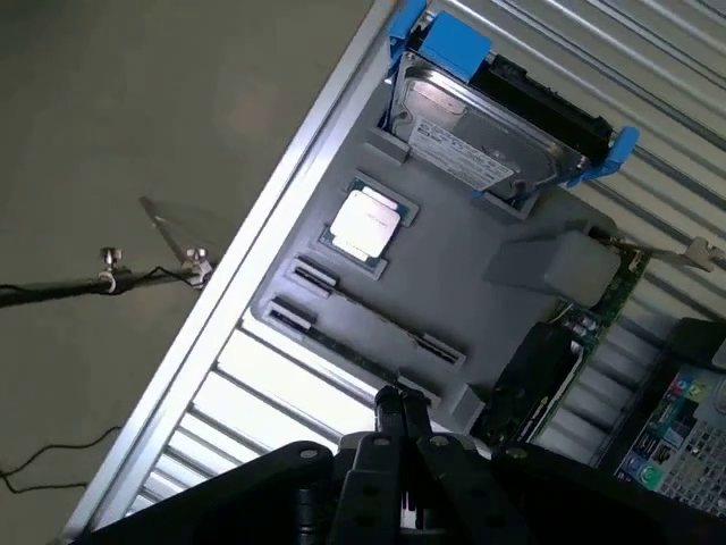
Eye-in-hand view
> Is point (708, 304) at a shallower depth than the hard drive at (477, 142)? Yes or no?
No
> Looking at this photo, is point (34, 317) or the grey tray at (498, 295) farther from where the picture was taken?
Point (34, 317)
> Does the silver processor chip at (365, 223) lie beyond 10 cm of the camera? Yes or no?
Yes
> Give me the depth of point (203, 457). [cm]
35.7 cm
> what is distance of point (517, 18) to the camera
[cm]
34.6 cm
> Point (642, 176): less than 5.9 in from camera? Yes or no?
No
